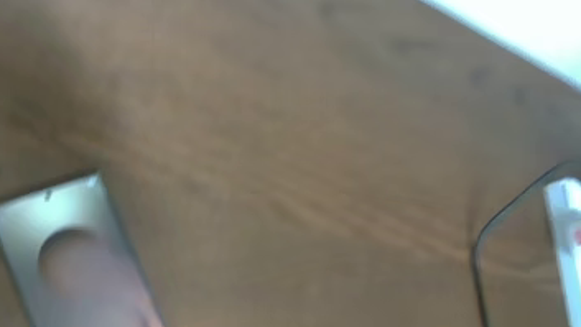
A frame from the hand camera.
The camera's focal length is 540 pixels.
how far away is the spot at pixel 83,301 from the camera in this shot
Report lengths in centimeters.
32.2 centimeters.

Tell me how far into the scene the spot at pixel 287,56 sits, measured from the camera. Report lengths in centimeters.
51.9 centimeters.

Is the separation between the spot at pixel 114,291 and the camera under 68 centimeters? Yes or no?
Yes.

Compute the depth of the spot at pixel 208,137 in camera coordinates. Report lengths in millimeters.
432 millimeters.

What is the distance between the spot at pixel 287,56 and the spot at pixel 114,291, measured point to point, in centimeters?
28.4 centimeters.

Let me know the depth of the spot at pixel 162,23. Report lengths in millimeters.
447 millimeters.

